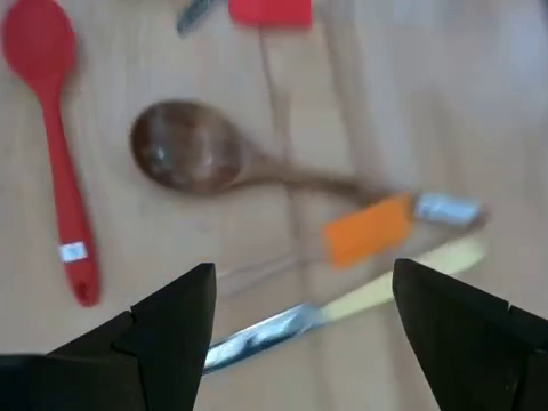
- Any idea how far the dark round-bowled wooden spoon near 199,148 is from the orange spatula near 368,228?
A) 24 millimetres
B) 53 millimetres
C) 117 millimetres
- C) 117 millimetres
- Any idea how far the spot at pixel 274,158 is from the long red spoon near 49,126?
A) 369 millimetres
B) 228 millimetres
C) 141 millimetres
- C) 141 millimetres
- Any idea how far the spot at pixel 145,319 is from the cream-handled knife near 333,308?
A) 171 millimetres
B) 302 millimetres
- A) 171 millimetres
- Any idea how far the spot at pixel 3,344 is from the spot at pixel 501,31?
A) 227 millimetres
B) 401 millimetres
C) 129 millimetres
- B) 401 millimetres
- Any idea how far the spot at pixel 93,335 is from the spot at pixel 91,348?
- 5 millimetres
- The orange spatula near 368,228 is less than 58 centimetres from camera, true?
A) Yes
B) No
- A) Yes
